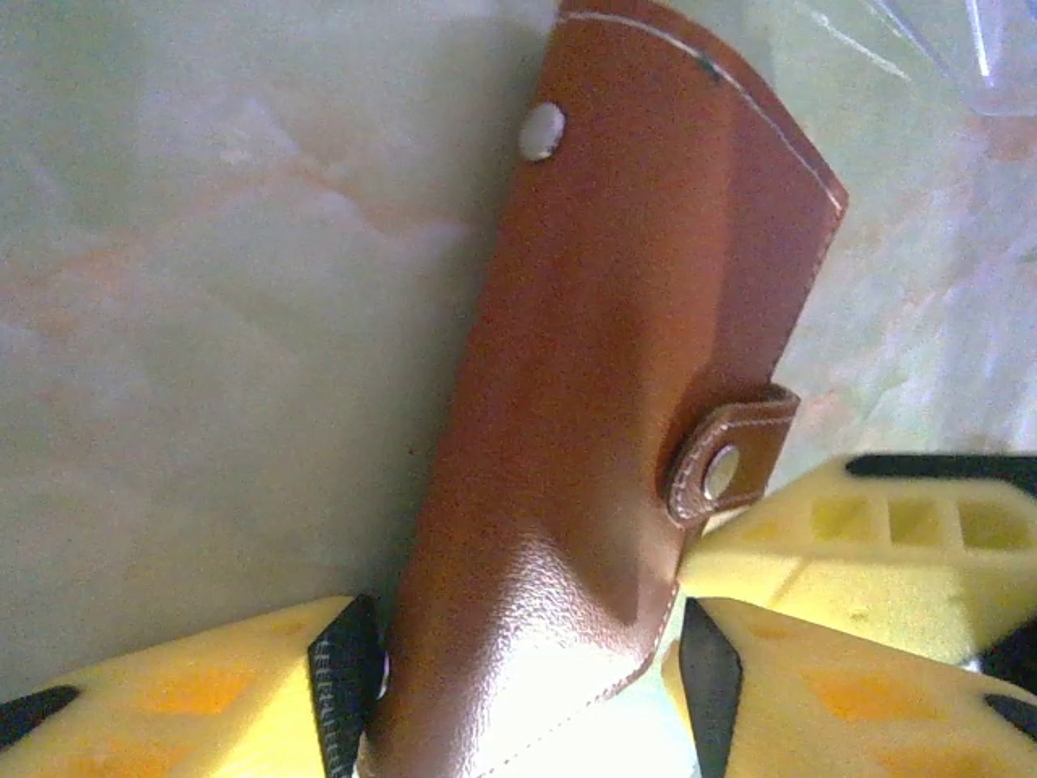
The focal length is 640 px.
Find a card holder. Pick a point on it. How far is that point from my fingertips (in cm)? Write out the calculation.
Where the fingertips would meet: pixel (525, 587), depth ≈ 9.5 cm
Card holder: pixel (616, 373), depth ≈ 8.1 cm
Forward = object depth − fingertip depth = 8.1 − 9.5 = -1.4 cm
Right of the fingertips ≈ 1.1 cm
Down from the fingertips ≈ -3.2 cm
Total distance = √(forward² + right² + down²) = √((-1.4)² + 1.1² + (-3.2)²) = 3.7 cm
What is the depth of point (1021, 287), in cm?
25.6
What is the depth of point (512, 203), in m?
0.074
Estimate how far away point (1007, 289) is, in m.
0.244
